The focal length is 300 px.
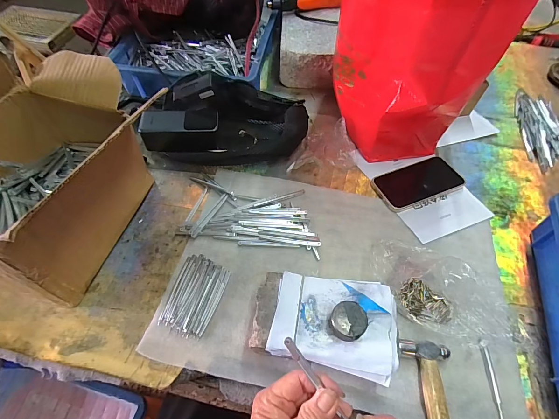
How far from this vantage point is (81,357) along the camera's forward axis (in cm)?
34.6

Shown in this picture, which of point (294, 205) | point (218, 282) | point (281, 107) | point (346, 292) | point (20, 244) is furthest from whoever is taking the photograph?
point (281, 107)

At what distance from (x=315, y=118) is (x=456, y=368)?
45.2 cm

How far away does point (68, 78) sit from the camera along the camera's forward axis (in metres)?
0.375

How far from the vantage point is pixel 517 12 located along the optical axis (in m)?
0.342

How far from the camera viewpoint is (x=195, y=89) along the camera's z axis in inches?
20.22

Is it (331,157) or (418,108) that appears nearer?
(418,108)

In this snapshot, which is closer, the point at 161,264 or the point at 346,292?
the point at 346,292

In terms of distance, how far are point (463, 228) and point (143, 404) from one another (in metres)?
0.583

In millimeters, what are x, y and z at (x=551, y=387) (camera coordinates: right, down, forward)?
(309, 203, 343)

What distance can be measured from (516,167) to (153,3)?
70.4 cm

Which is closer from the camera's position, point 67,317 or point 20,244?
point 20,244

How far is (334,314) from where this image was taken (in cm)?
32.9

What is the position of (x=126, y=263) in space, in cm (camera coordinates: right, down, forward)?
(-21.4, 7.6, 42.2)

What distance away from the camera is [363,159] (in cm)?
53.7

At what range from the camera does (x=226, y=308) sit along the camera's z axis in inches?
15.24

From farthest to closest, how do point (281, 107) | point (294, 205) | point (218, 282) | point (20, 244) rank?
1. point (281, 107)
2. point (294, 205)
3. point (218, 282)
4. point (20, 244)

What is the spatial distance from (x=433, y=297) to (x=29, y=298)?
51.8 centimetres

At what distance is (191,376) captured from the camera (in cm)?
33.6

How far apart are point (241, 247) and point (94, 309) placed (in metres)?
0.200

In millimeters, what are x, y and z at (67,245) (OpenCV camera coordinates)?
(-232, 40, 332)

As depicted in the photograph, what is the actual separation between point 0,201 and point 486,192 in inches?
27.47

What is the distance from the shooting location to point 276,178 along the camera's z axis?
508mm
